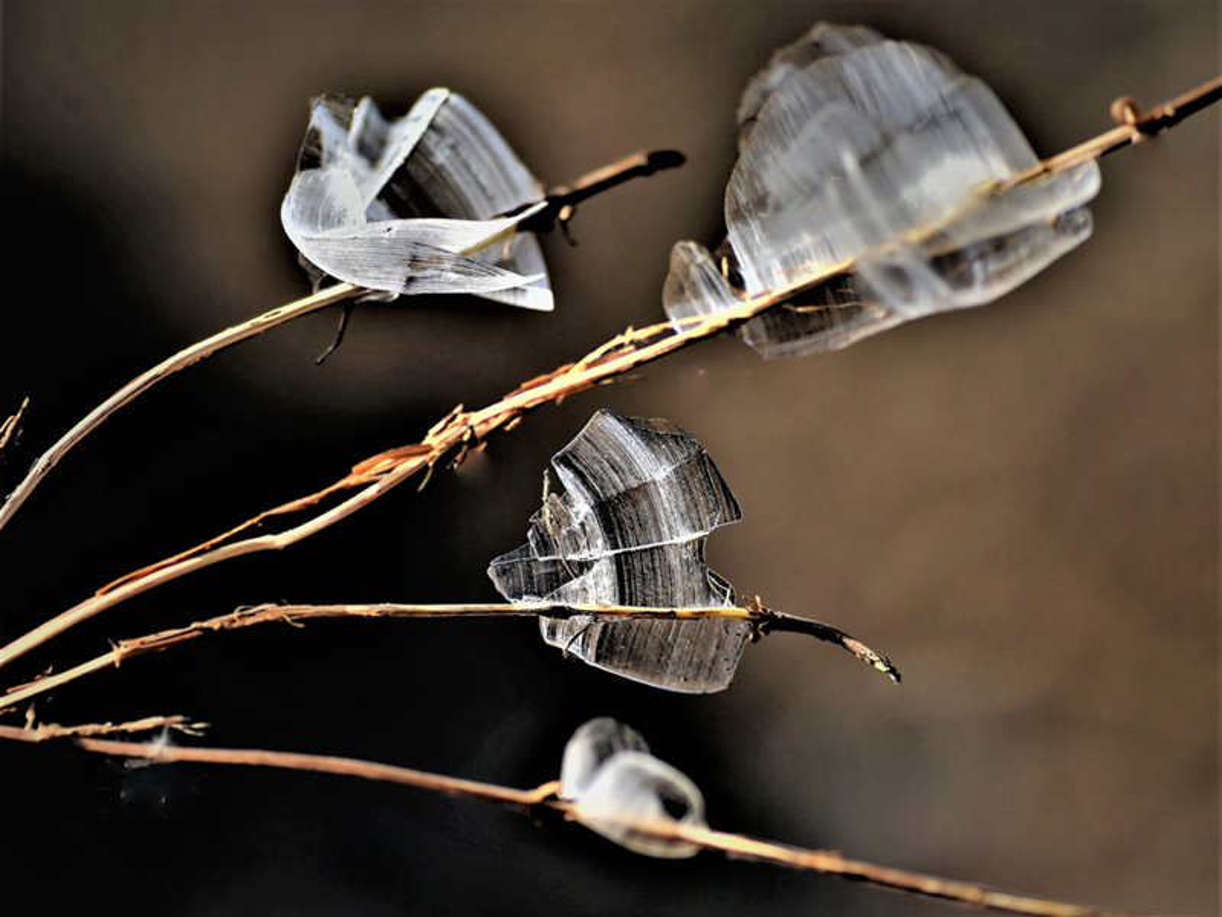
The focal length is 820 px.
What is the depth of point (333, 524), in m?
0.11
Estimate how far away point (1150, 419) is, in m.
0.11
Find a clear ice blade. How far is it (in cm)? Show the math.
Position in the image: (633, 555)
Edge pixels: (599, 411), (663, 686)
Size in pixels = √((663 - 599)² + (686 - 411)²) = 282 px
True size ≈ 3.7 cm
Distance from the camera = focal length × true size / size in pixels = 820 × 3.7 / 282 = 10.8 cm
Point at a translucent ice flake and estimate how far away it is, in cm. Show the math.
Position in the image: (874, 196)
Edge pixels: (675, 248), (1094, 162)
Size in pixels = √((1094 - 675)² + (248 - 162)²) = 428 px
True size ≈ 4.8 cm
Distance from the camera = focal length × true size / size in pixels = 820 × 4.8 / 428 = 9.2 cm
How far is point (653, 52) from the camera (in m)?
0.11
